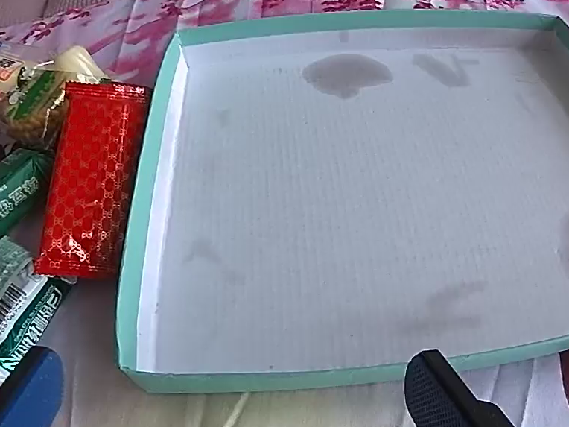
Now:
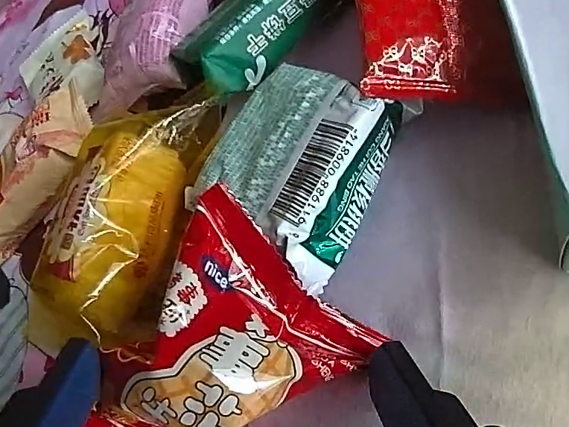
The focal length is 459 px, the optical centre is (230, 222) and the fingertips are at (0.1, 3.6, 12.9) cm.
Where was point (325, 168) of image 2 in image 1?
[5, 316]
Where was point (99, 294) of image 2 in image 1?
out of view
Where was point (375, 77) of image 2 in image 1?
[45, 259]
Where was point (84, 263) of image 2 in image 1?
out of view
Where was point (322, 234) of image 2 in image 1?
[5, 353]
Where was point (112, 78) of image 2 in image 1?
out of view
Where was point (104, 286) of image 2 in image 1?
out of view
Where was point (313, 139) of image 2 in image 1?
[4, 296]
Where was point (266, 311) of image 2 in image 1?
out of view
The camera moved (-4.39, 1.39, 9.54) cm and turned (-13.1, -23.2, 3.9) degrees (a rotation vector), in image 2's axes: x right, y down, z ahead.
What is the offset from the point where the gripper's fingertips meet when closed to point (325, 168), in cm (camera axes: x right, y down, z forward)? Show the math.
Match in image 1: (5, 316)
Lens distortion: too large to triangulate
Estimated depth ≈ 12.4 cm
Right of the camera = (x - centre x) · depth / focal length = (325 - 230) · 12.4 / 459 = 2.6 cm
Down from the camera = (y - centre y) · depth / focal length = (168 - 222) · 12.4 / 459 = -1.5 cm
From the fingertips = (right, down, depth) - fingertips = (2.6, -1.5, 12.4) - (0.1, 3.6, 12.9) = (2.5, -5.1, -0.5) cm
Between the fingers? no
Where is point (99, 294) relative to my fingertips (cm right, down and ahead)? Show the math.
Match in image 1: out of view, so can't triangulate
Estimated depth ≈ 14.5 cm
Right of the camera ≈ -4.3 cm
Down from the camera ≈ 2.4 cm
From the fingertips = (right, down, depth) - fingertips = (-4.3, 2.4, 14.5) - (0.1, 3.6, 12.9) = (-4.4, -1.2, 1.6) cm
Between the fingers? no
